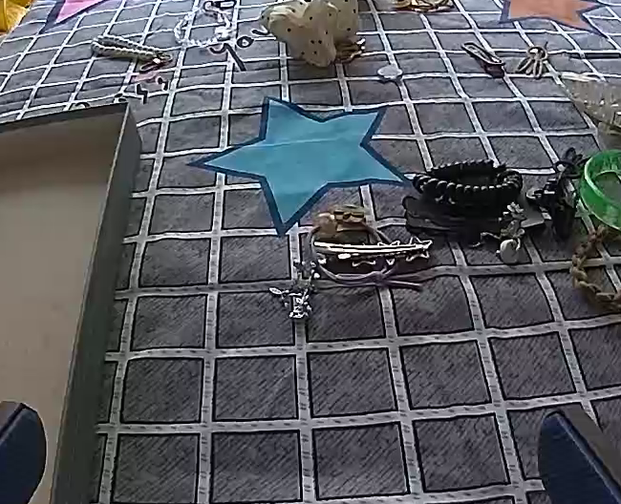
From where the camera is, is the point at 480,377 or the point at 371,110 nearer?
the point at 480,377

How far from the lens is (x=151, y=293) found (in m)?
0.30

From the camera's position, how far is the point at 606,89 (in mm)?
368

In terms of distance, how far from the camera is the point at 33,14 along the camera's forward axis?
58.1cm

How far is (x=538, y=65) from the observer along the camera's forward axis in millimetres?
434

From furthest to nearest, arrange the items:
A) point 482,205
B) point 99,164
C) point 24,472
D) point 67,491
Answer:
1. point 99,164
2. point 482,205
3. point 67,491
4. point 24,472

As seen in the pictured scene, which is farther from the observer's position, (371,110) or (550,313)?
(371,110)

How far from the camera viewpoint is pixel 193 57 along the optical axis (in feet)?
1.53

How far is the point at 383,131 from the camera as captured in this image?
1.250 ft

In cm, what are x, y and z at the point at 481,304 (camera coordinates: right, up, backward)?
(8.4, -2.6, -28.0)

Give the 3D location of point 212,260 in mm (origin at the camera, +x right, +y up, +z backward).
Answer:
(-52, -4, -311)

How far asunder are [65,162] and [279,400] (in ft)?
0.74

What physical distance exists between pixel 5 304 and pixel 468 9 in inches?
18.31

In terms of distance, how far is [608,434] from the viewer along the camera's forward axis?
0.23 metres

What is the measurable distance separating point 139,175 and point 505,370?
0.25 metres

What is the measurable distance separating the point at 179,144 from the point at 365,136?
0.406 ft

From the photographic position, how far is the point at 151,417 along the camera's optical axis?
24.9cm

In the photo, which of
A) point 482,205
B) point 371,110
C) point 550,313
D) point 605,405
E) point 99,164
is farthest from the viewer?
point 371,110

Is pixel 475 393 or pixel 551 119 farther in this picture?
pixel 551 119

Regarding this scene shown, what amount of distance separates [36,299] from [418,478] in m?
0.21

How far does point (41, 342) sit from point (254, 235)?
128 mm

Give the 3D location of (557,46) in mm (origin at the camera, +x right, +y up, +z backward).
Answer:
(216, 177, -460)

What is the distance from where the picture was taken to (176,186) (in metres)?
0.35
